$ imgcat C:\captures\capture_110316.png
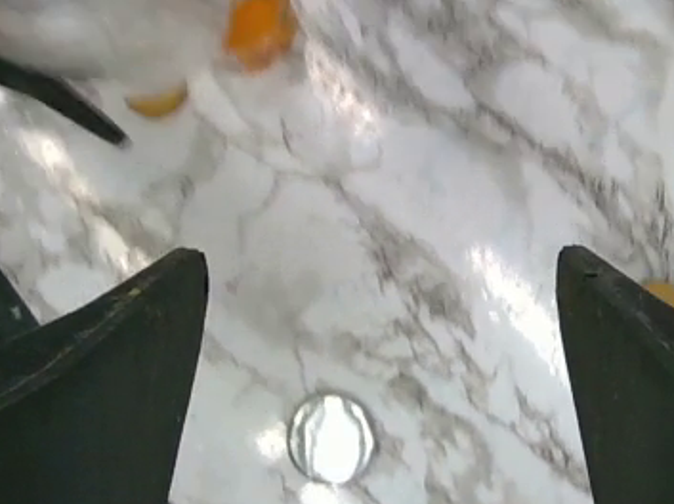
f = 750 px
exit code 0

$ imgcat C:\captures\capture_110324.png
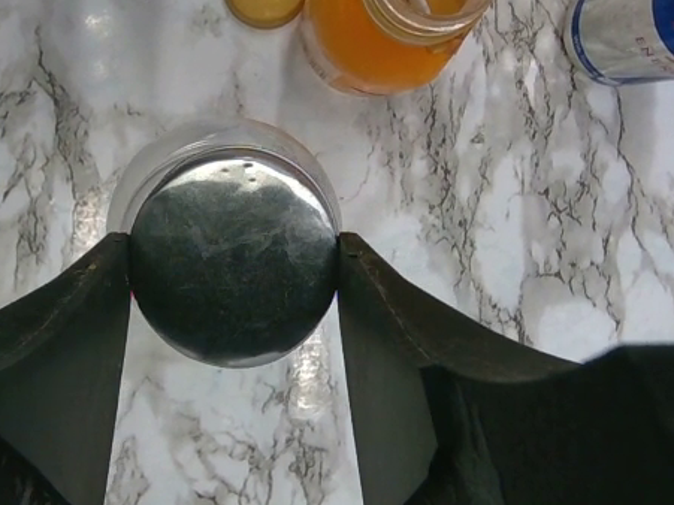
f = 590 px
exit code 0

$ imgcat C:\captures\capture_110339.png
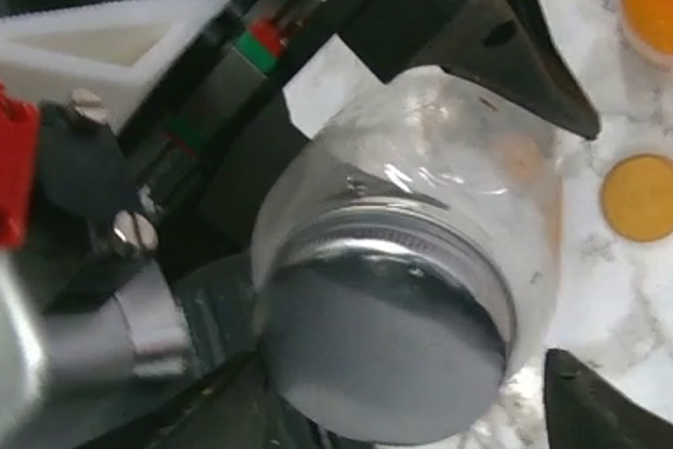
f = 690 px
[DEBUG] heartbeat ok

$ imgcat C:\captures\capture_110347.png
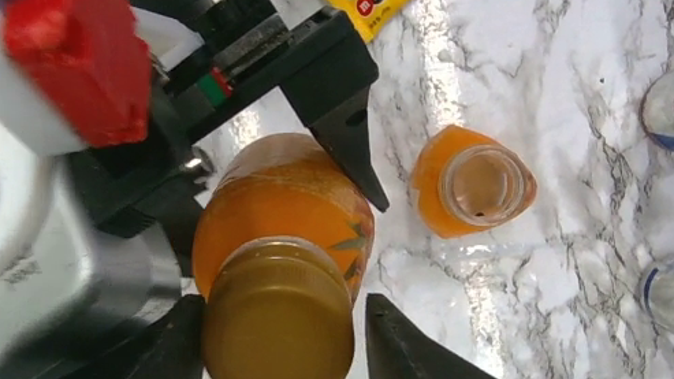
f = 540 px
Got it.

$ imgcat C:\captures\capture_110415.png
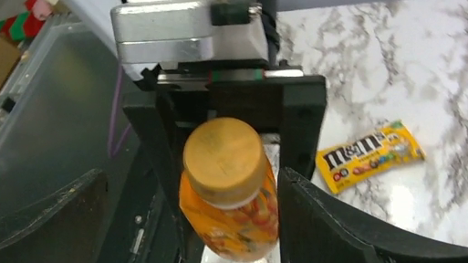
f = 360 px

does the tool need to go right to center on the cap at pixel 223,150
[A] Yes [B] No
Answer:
[A] Yes
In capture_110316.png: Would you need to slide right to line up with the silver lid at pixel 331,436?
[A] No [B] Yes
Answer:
[A] No
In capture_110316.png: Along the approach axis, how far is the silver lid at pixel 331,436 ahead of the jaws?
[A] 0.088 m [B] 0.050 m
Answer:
[A] 0.088 m
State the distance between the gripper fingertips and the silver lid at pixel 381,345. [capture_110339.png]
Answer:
0.016 m
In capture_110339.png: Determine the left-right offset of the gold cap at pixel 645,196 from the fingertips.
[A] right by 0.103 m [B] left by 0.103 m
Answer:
[A] right by 0.103 m
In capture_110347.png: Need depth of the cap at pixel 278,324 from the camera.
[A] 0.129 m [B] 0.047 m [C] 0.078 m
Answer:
[A] 0.129 m
